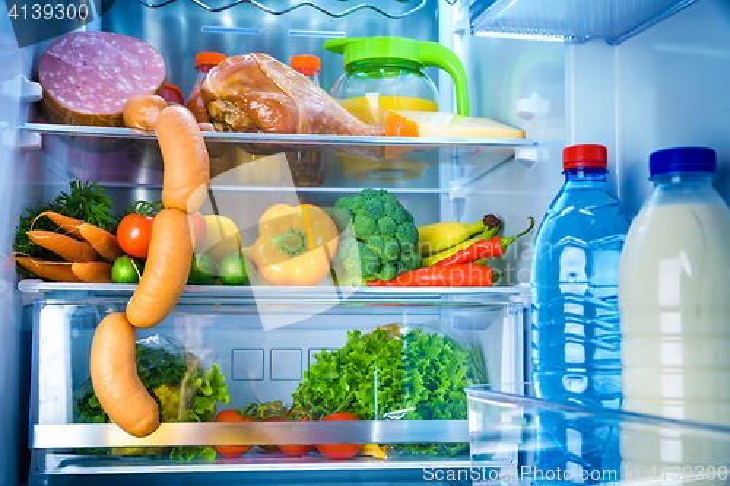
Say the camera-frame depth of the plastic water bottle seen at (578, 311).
67.7 cm.
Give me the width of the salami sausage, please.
11.0 cm.
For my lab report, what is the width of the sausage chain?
4.1 cm.
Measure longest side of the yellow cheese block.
15.0 cm.
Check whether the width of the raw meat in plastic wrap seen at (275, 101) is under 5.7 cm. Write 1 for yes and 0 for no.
0
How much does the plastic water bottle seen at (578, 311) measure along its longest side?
27.6 cm.
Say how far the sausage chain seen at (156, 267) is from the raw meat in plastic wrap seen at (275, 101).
23.3 cm.
